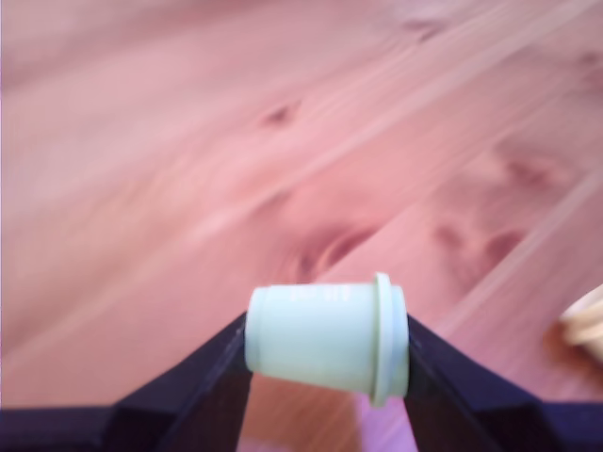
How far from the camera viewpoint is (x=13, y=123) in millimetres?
211

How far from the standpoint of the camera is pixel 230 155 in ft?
0.70

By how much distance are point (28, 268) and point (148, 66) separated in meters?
0.14

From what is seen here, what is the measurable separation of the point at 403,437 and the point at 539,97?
0.744 ft

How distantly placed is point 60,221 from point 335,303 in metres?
0.13

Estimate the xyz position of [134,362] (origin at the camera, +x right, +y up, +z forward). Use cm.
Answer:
(-6.0, -4.7, 15.0)

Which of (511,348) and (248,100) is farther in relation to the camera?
(248,100)

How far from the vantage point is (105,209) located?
18.6 centimetres

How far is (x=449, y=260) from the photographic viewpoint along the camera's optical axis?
18.8 centimetres

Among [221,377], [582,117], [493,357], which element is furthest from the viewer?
[582,117]

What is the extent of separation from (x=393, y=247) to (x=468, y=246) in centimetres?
3.5

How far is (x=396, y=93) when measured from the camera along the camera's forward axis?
25.6 centimetres

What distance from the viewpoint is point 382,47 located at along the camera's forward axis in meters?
0.28

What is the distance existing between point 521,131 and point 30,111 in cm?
26.5

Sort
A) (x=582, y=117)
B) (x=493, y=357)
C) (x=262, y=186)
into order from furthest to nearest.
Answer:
(x=582, y=117), (x=262, y=186), (x=493, y=357)

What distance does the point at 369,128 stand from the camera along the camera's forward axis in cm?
23.5

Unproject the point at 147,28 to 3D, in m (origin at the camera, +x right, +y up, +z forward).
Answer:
(-0.099, 0.128, 0.271)

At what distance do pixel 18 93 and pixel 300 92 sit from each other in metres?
0.15

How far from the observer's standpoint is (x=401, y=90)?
258 millimetres

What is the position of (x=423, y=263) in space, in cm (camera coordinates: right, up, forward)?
(5.2, -1.5, 18.5)

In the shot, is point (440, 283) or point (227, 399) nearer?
point (227, 399)

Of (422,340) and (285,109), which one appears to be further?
(285,109)

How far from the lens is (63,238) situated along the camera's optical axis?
17.6 cm
